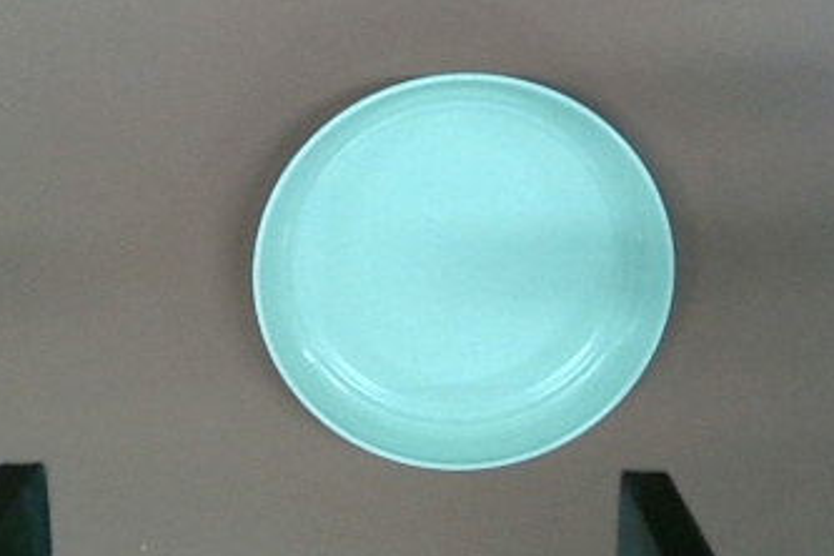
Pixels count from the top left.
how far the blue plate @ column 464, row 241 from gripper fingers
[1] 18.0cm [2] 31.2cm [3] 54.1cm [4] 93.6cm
[2]
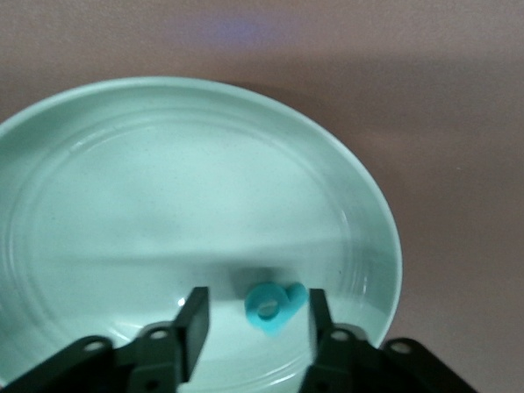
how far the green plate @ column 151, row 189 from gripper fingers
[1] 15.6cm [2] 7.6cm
[2]
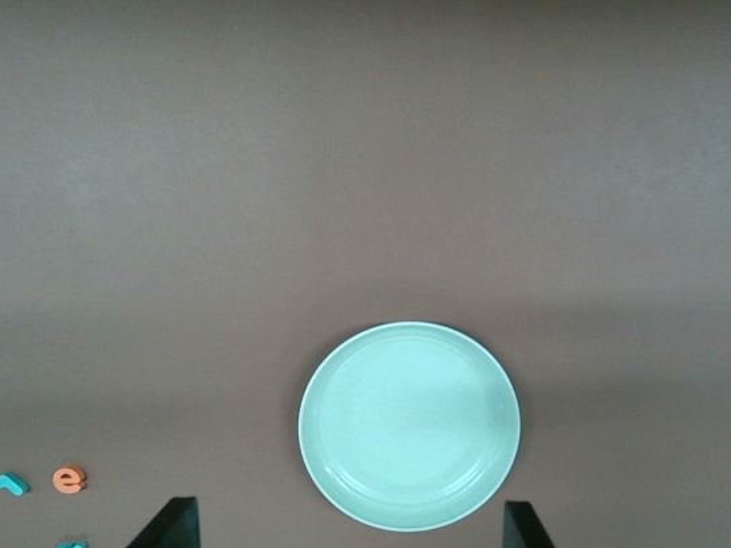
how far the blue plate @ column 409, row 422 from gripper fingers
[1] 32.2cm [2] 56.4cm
[1]
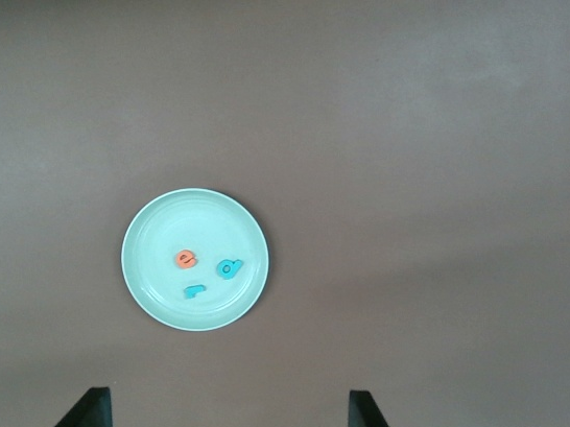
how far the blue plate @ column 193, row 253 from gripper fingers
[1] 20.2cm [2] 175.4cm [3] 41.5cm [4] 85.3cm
[3]
